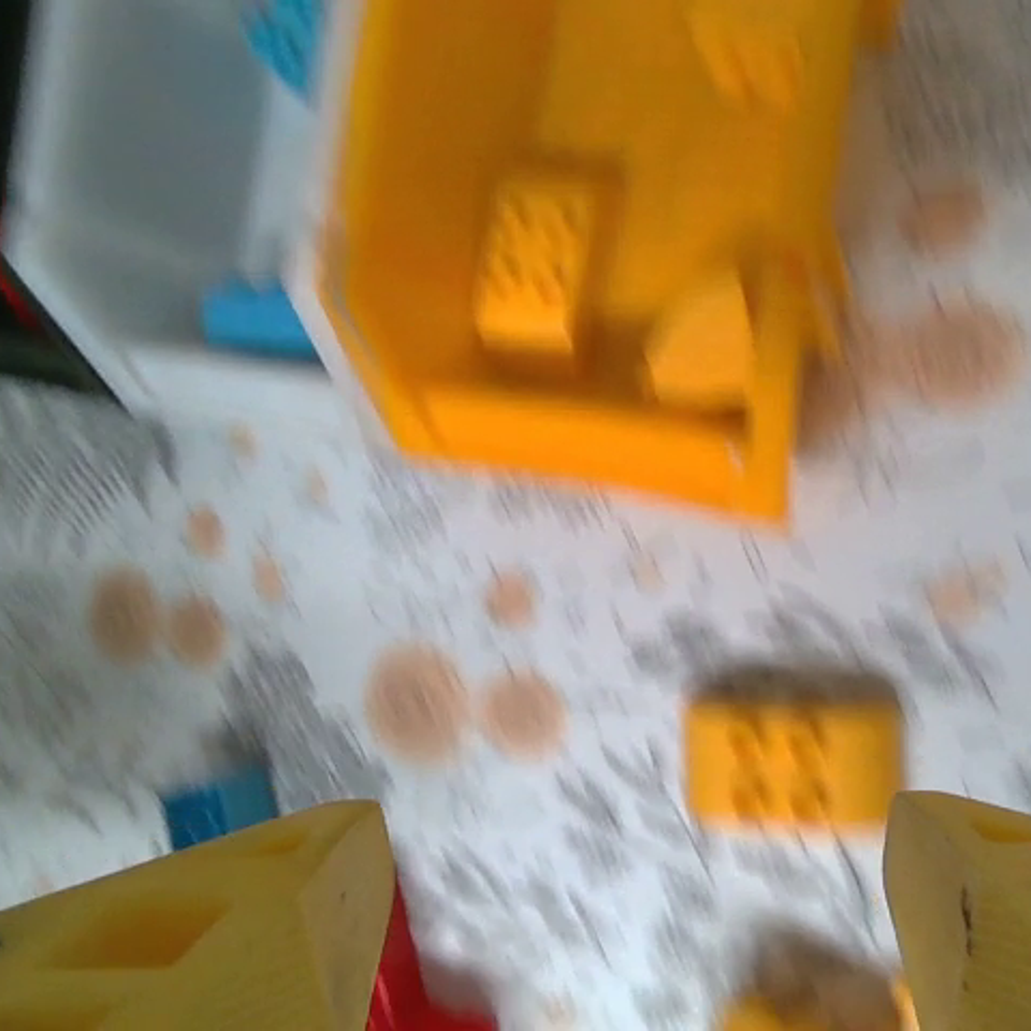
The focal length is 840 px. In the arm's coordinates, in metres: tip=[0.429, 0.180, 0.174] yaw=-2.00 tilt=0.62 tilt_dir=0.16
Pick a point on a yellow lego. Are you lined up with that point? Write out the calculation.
Yellow lego: pixel (772, 763)
Going straight down, the gripper lands at: (835, 668)
Gap right in the image ≈ -0.015 m
Gap up in the image ≈ -0.023 m
Image right, in the arm's axes = (cos(yaw), sin(yaw)) = (cos(-2.00), sin(-2.00)) = (-0.416, -0.909)
Image up, in the arm's axes = (-sin(yaw), cos(yaw)) = (0.909, -0.416)
Move = gap right · image right + gap up · image up = -0.015 · (-0.416, -0.909) + (-0.023) · (0.909, -0.416) = (-0.015, 0.023) m
New position = tip + move = (0.429, 0.180) + (-0.015, 0.023) = (0.414, 0.203) m
Length of the move = √((-0.015)² + 0.023²) = 0.027 m
Lined up (within 0.02 m)? 0.027 ≥ 0.02, so no
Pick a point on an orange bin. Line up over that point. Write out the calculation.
Orange bin: pixel (585, 273)
Going straight down, the gripper lands at: (835, 668)
Gap right in the image ≈ -0.065 m
Gap up in the image ≈ 0.119 m
Image right, in the arm's axes = (cos(yaw), sin(yaw)) = (cos(-2.00), sin(-2.00)) = (-0.416, -0.909)
Image up, in the arm's axes = (-sin(yaw), cos(yaw)) = (0.909, -0.416)
Move = gap right · image right + gap up · image up = -0.065 · (-0.416, -0.909) + 0.119 · (0.909, -0.416) = (0.135, 0.010) m
New position = tip + move = (0.429, 0.180) + (0.135, 0.010) = (0.564, 0.190) m
Length of the move = √(0.135² + 0.010²) = 0.135 m
Lined up already (within 0.02 m)? 0.135 ≥ 0.02, so no
